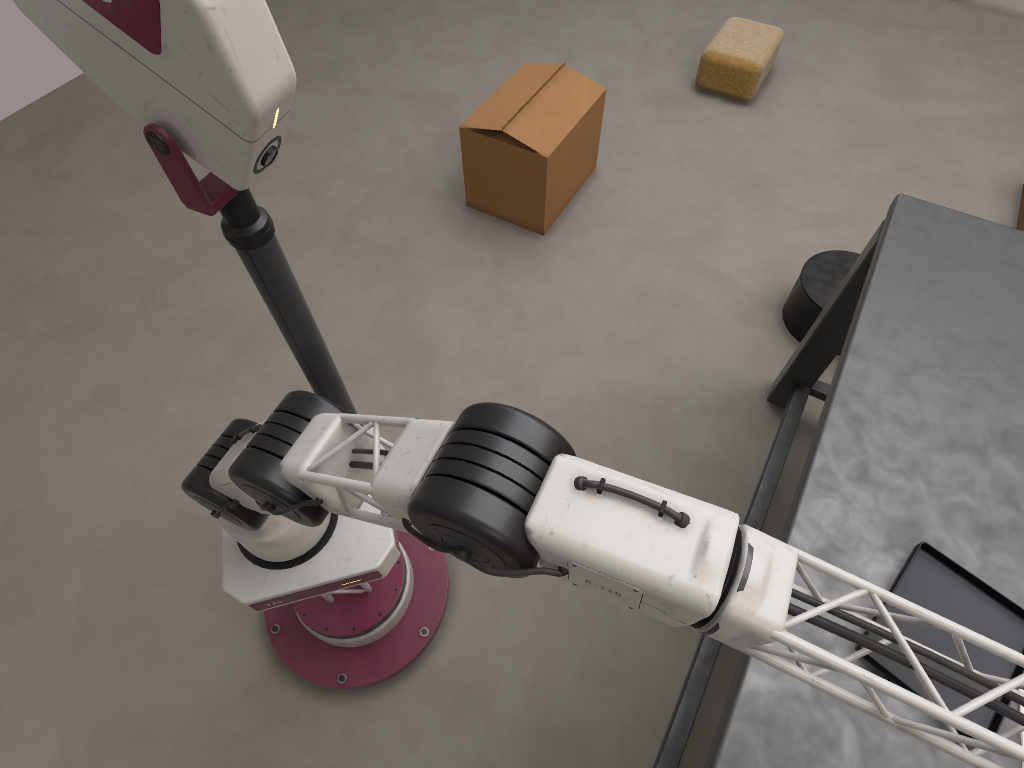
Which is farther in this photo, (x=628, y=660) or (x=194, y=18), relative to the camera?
(x=628, y=660)

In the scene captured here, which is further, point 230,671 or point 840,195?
point 840,195

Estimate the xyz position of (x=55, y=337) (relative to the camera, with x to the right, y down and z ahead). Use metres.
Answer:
(-1.861, -0.190, 2.383)

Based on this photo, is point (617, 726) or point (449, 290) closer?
point (617, 726)

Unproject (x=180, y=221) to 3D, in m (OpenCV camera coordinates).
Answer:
(-1.560, -0.765, 2.750)

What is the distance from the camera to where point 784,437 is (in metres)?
1.922

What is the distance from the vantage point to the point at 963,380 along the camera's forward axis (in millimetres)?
1219

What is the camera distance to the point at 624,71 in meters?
3.414

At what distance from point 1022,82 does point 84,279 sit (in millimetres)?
4993

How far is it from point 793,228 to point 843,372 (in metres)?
1.726

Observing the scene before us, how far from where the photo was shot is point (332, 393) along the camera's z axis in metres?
1.011

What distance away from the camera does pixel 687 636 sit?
1.753 metres

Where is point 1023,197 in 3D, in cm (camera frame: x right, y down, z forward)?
(241.9, -88.2, 276.4)

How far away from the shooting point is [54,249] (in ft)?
8.714

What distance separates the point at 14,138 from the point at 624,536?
4056mm

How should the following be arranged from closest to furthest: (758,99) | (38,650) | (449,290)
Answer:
(38,650) → (449,290) → (758,99)

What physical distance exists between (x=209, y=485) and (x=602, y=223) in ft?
7.185

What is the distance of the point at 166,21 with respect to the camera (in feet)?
1.525

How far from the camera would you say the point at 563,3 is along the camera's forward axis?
12.659 feet

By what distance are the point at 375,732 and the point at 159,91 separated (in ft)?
5.410

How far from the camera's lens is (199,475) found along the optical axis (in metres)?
0.968

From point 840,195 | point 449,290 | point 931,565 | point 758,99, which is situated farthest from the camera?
point 758,99

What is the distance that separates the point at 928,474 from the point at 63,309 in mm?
3041
